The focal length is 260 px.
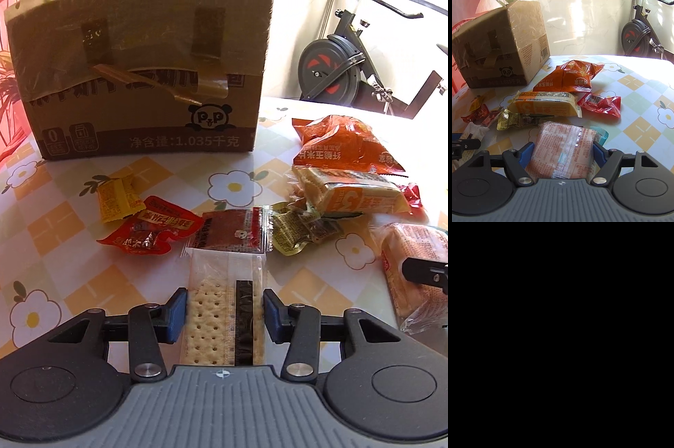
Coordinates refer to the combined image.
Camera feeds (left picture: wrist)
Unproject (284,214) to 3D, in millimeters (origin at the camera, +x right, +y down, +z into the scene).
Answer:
(56, -9, 233)

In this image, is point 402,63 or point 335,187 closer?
point 335,187

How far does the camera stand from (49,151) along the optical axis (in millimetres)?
278

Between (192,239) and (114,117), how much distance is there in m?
0.172

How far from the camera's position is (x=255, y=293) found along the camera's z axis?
142 mm

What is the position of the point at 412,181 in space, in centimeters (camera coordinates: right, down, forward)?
(27.9, -6.6, 30.4)

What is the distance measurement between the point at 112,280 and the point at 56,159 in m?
0.216

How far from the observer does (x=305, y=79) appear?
136.1 cm

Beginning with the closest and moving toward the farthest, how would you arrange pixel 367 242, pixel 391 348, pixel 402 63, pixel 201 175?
pixel 391 348, pixel 367 242, pixel 201 175, pixel 402 63

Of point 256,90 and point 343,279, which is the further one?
point 256,90

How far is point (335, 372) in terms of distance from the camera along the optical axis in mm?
56

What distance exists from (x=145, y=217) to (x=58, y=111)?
177 mm

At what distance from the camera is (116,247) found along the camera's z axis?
21.0cm

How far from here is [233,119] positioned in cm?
27.0

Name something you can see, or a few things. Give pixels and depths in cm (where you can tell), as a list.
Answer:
- red sachet [153,231]: 21.5 cm
- taped cardboard box [139,76]: 21.9 cm
- exercise bike [342,69]: 107.4 cm
- clear-wrapped cracker packet [218,310]
- yellow sachet [118,202]: 23.0 cm
- dark red jerky packet [232,231]: 20.0 cm

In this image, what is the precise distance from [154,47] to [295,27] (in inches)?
62.15

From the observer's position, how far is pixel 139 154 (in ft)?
0.986

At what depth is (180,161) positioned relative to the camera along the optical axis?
0.292 metres
